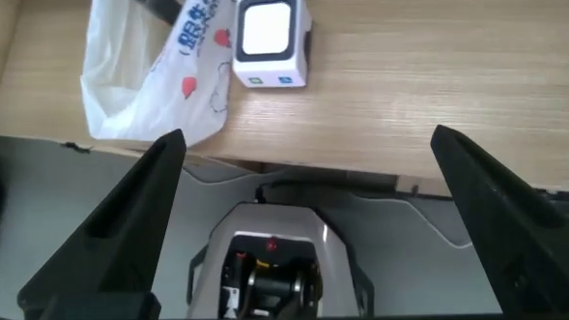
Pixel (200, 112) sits 465mm from the camera.
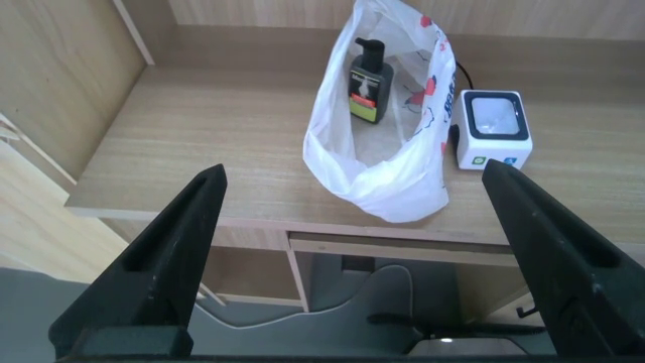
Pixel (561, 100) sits 571mm from the camera.
